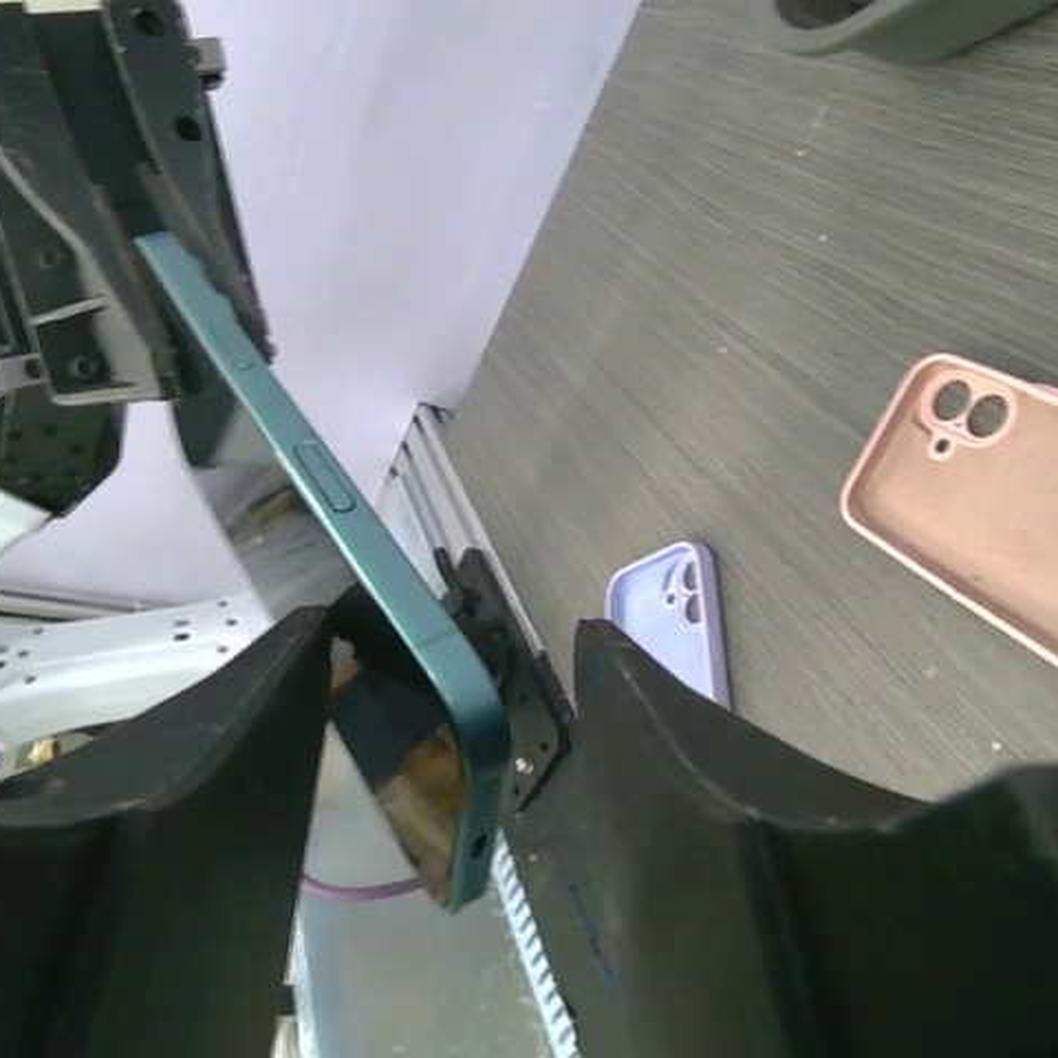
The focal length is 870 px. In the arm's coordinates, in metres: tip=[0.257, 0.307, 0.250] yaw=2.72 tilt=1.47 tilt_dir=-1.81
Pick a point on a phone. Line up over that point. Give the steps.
Phone: pixel (311, 472)
Spot straight below the gripper: (449, 632)
Gap right in the image ≈ 0.013 m, after correcting for the viewing angle (in raw pixels, the point is left of the landing spot)
Gap up in the image ≈ 0.016 m
Image right, in the arm's axes = (cos(yaw), sin(yaw)) = (cos(2.72), sin(2.72)) = (-0.912, 0.409)
Image up, in the arm's axes = (-sin(yaw), cos(yaw)) = (-0.409, -0.912)
Move = gap right × image right + gap up × image up = 0.013 × (-0.912, 0.409) + 0.016 × (-0.409, -0.912) = (-0.018, -0.009) m
New position = tip + move = (0.257, 0.307) + (-0.018, -0.009) = (0.239, 0.298) m
Length of the move = √((-0.018)² + (-0.009)²) = 0.02012 m
Lined up before moving (within 0.02 m)? 0.02012 ≥ 0.02, so no
